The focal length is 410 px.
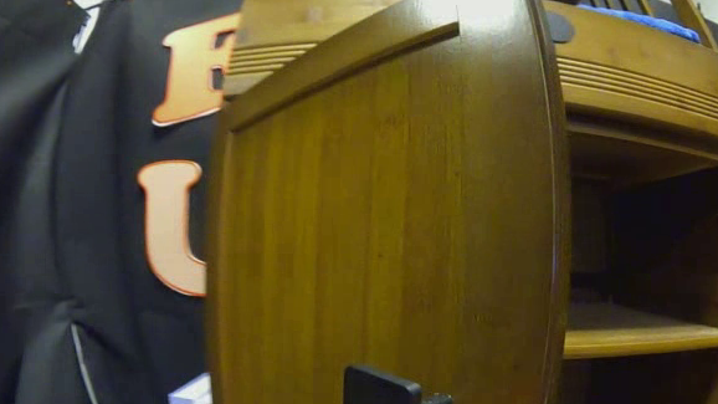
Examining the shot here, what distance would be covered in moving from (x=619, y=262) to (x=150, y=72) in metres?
1.094

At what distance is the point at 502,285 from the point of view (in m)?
0.129

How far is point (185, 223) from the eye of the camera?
775mm

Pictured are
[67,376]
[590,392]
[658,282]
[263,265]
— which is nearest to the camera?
[263,265]

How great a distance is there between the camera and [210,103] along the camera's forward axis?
0.785 meters

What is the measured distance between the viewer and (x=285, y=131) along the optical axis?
274mm

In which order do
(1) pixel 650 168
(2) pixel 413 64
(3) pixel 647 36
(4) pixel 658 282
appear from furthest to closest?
(4) pixel 658 282, (1) pixel 650 168, (3) pixel 647 36, (2) pixel 413 64

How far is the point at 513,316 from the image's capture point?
12.3cm

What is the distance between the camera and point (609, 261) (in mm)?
615

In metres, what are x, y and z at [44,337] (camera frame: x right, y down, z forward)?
(-0.711, 0.298, 0.634)

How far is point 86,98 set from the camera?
818 millimetres

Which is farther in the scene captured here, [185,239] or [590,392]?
[185,239]

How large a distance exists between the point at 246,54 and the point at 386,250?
0.892 feet

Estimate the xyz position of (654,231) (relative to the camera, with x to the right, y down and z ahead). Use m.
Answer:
(0.448, 0.030, 0.487)

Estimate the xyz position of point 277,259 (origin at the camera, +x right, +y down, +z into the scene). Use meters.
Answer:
(-0.055, 0.043, 0.262)

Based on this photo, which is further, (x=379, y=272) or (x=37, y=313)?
(x=37, y=313)

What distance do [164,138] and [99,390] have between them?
69.7 cm

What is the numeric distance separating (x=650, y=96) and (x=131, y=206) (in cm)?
95.0

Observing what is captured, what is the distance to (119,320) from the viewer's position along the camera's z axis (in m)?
0.786

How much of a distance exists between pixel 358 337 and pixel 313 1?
353mm

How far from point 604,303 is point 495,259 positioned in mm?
602

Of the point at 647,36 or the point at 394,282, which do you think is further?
the point at 647,36

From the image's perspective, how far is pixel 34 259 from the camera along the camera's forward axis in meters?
0.665
